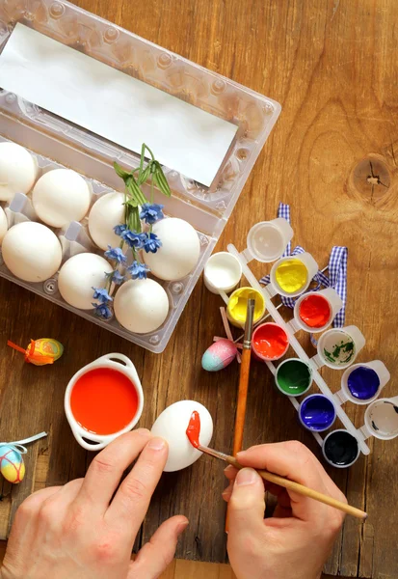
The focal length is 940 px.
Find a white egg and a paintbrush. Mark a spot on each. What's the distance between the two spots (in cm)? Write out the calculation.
White egg: pixel (178, 434), depth: about 71.6 cm
Paintbrush: pixel (243, 385), depth: about 73.5 cm
Gap across the image: about 6.1 cm
Depth gap = 73.5 - 71.6 = 1.9 cm
Distance = sqrt(gap across the image^2 + depth gap^2) = sqrt(6.1^2 + 1.9^2) = 6.4 cm
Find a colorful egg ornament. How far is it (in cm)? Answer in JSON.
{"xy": [40, 350], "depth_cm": 75.0}
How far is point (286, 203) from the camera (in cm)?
78.8
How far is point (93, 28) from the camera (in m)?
0.79
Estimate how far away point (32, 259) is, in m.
0.72
